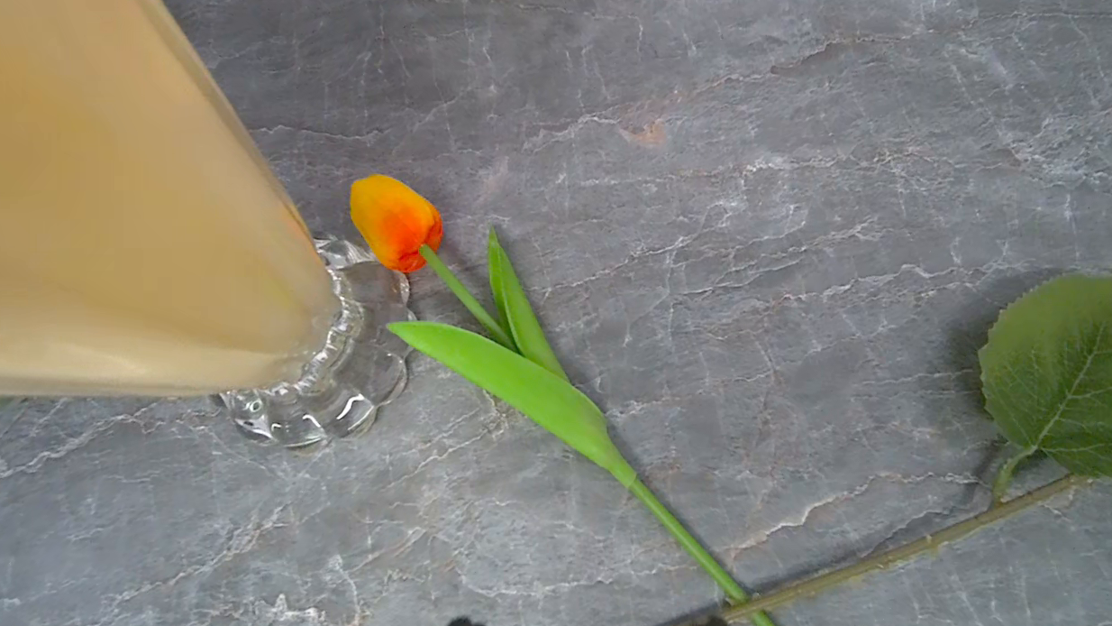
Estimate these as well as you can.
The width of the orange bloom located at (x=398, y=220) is 39mm.
